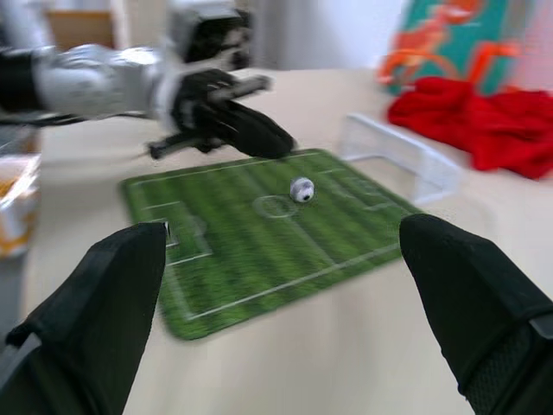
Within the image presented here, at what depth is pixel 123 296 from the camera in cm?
7.0

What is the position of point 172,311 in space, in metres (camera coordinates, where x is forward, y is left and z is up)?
(0.186, 0.056, -0.057)

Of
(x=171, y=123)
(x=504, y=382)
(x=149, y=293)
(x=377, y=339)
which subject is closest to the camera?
(x=504, y=382)

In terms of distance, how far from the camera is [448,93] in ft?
1.630

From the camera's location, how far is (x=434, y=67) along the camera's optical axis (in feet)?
1.944

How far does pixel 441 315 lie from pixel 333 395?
3.66 inches

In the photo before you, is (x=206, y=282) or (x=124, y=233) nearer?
(x=124, y=233)

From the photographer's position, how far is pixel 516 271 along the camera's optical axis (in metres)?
0.065

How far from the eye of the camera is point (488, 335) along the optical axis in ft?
0.211

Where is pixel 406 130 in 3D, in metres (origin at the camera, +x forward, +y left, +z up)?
(0.495, -0.194, 0.113)

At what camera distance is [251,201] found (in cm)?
29.1

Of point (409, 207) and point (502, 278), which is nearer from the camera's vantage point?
point (502, 278)

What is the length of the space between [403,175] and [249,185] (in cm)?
16.5

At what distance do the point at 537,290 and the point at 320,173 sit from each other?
288mm

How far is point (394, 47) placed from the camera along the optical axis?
0.676m

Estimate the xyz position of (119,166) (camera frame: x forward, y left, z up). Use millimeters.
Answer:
(330, 151, 40)

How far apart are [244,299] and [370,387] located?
8.0 centimetres

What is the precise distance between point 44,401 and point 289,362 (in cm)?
12.9

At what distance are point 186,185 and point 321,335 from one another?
185 mm

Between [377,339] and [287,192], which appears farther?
[287,192]

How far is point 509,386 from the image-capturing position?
0.061m

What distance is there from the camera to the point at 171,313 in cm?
18.5

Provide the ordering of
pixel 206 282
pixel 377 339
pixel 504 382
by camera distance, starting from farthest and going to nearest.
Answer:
pixel 206 282 → pixel 377 339 → pixel 504 382
